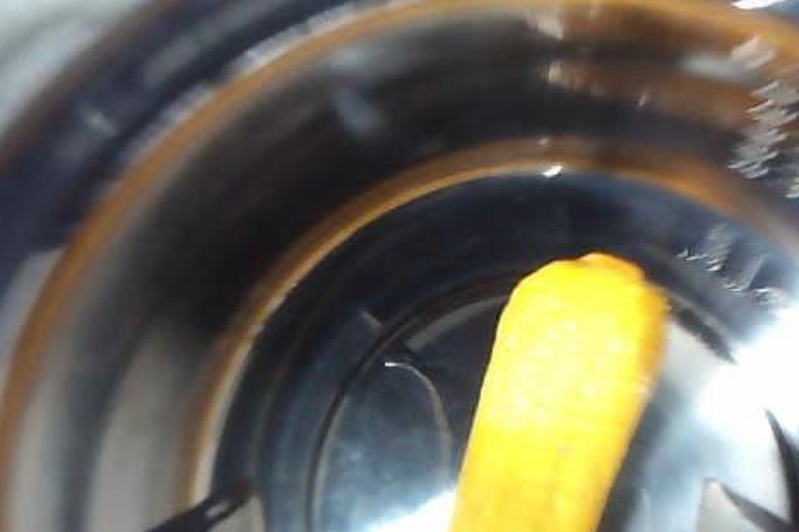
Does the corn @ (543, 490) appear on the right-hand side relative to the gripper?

yes

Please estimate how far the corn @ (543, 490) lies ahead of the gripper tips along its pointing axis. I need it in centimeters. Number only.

2.6

